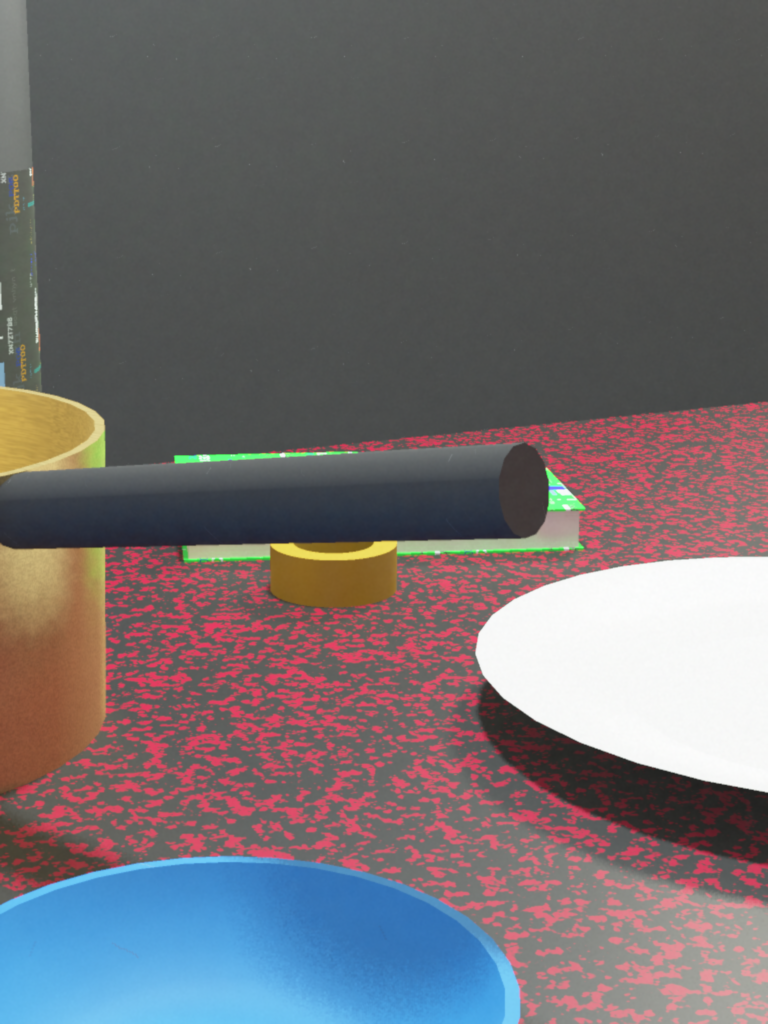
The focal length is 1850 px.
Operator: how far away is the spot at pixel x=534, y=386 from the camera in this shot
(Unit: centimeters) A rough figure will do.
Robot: 129 centimeters
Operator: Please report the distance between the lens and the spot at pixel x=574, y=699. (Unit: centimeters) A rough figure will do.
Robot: 58 centimeters
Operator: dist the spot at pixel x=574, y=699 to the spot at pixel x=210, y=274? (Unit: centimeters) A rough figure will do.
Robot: 63 centimeters
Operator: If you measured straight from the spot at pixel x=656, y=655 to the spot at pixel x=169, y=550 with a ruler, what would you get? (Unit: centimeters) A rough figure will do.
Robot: 24 centimeters
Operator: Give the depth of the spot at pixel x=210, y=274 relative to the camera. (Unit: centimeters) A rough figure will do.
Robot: 116 centimeters
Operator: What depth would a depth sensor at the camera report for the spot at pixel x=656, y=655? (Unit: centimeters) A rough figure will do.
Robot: 65 centimeters
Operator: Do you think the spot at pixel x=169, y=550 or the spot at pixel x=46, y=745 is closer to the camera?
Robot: The spot at pixel x=46, y=745
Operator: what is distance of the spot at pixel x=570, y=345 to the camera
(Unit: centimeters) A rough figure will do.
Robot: 129 centimeters
